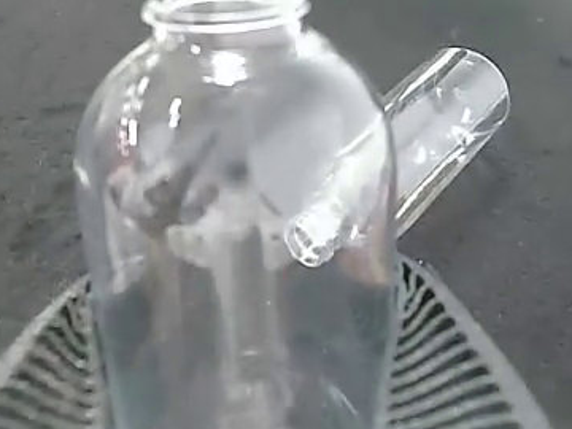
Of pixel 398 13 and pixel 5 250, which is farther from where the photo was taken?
pixel 398 13

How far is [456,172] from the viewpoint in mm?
280

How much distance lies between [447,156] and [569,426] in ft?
0.325

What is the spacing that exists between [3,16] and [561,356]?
276mm

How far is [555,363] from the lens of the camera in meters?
0.240

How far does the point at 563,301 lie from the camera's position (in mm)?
254

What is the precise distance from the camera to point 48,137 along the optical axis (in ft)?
0.939

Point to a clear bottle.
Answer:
(240,232)

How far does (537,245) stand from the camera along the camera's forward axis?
0.267 m

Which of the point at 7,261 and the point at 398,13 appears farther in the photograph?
the point at 398,13

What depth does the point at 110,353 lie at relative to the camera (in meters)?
0.133

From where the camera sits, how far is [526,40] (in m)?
0.340

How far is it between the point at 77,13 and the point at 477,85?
18.8 cm

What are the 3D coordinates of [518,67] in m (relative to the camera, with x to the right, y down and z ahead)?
(0.108, -0.068, 0.328)

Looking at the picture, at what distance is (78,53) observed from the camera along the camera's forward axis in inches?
12.49

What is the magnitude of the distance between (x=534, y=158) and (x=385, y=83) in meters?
0.071

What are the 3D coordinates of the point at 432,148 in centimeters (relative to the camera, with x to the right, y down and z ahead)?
(5.4, -2.4, 26.4)
